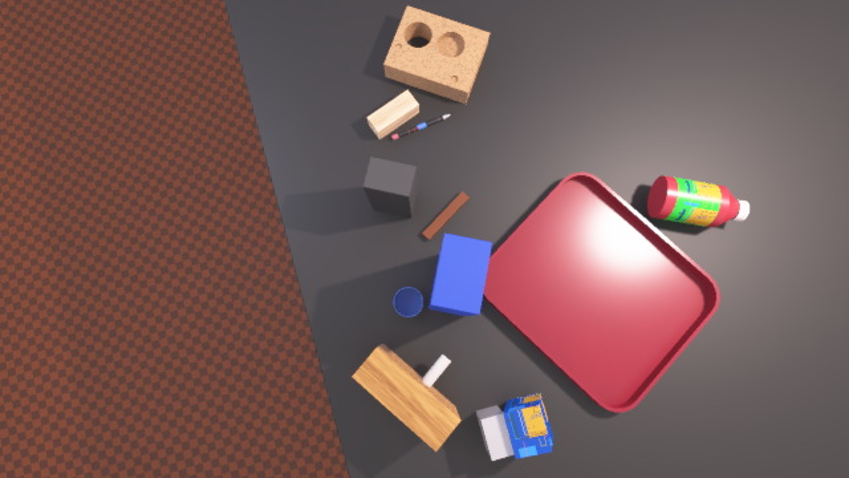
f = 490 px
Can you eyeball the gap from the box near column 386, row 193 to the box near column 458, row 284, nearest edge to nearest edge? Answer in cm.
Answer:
6.9
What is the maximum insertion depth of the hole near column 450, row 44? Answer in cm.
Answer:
1.5
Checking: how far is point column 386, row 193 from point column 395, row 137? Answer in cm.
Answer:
17.1
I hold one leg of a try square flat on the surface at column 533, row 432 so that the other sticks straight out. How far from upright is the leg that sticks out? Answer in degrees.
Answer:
16
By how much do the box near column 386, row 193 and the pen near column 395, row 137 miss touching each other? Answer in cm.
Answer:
7.5
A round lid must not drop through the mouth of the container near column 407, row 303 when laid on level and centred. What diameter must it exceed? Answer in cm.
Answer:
4.0
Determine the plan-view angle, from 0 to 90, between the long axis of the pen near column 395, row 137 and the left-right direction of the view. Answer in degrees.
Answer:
23
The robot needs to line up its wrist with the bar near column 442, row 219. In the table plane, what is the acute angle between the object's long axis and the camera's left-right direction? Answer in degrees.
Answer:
47
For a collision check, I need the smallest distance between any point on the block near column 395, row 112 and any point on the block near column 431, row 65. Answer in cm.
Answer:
2.2
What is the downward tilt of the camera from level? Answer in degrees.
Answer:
80
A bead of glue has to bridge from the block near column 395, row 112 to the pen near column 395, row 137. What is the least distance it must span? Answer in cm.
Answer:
0.7
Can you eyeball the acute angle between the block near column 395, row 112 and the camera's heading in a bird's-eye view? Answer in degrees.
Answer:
52
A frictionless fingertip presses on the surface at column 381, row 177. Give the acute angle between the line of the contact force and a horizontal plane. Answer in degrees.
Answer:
90
